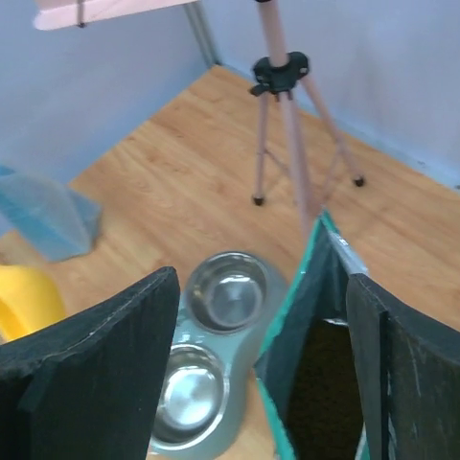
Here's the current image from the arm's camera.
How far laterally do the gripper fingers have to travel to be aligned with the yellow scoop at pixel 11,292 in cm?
left by 17.1

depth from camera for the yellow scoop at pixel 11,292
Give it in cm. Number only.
27.2

